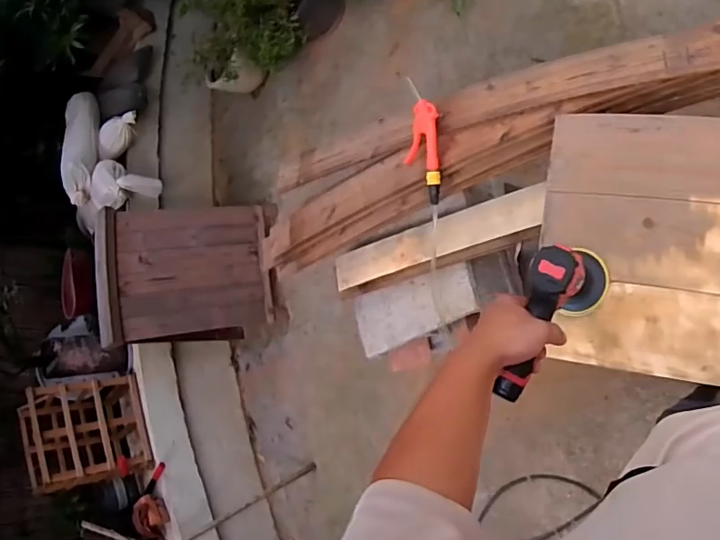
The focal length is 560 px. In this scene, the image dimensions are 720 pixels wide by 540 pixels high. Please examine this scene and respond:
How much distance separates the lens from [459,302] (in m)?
1.157

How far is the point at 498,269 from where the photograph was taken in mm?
1229

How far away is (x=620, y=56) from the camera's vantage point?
77.9cm

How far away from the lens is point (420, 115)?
997 mm

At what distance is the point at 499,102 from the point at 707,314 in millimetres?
510

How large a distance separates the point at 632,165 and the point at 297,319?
1.838 meters

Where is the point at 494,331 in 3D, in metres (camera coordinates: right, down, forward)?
(0.135, 0.062, 0.549)

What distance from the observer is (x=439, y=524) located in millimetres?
399

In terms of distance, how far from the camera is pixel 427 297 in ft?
3.934

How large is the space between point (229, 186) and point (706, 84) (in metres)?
2.616

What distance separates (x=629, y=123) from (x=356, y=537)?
635mm

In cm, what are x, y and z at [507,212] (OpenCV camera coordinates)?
(27.5, -10.9, 102.8)

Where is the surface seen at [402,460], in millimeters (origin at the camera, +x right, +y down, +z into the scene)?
(32, 165, 475)

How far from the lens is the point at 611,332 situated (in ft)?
2.326

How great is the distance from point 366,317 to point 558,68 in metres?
0.731

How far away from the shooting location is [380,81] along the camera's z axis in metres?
2.082

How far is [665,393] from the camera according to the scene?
1.261m
